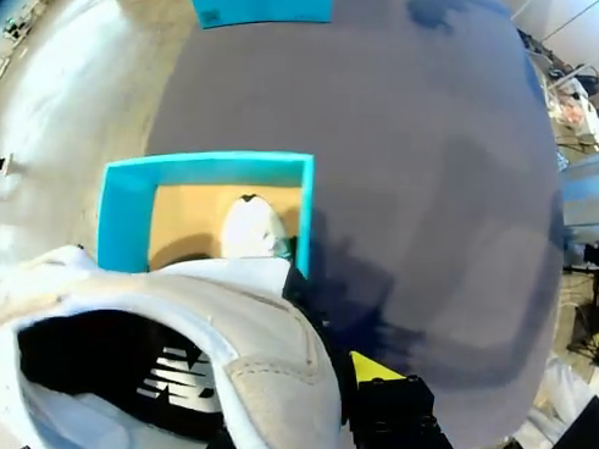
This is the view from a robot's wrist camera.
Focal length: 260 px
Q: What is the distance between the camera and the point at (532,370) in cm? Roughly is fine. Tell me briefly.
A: 36 cm.
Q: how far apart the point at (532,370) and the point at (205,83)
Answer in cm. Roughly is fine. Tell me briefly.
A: Roughly 101 cm in a straight line.
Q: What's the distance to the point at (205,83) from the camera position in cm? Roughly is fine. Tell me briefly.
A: 45 cm from the camera.
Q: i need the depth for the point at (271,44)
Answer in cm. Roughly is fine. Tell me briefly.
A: Depth: 45 cm.
